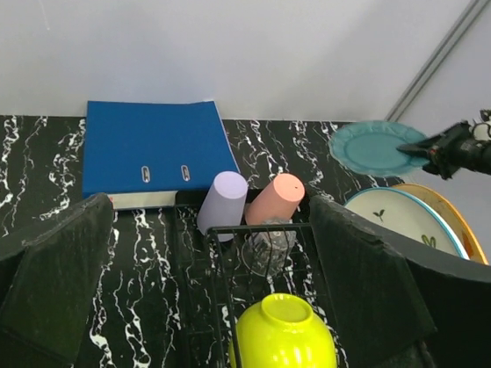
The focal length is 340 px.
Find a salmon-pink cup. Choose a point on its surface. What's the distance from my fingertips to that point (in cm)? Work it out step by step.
Where the fingertips would meet: at (212, 204), depth ≈ 14.9 cm
Salmon-pink cup: at (278, 201), depth ≈ 61.3 cm
Ahead = object depth − fingertip depth = 61.3 − 14.9 = 46.4 cm
Right of the fingertips ≈ 11.3 cm
Down from the fingertips ≈ 5.4 cm
Total distance = √(ahead² + right² + down²) = √(46.4² + 11.3² + 5.4²) = 48.1 cm
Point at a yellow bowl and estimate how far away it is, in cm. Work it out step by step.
Location: (280, 332)
Edges: (236, 330), (328, 330)
Size in pixels = 328 − 236 = 92 px
Real size ≈ 9.1 cm
Depth = focal length × real size / size in pixels = 340 × 9.1 / 92 = 33.6 cm
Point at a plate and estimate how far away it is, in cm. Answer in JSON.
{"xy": [364, 146], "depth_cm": 77.0}
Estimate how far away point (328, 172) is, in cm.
89.2
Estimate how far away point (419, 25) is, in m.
0.839
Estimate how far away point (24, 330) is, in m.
0.080
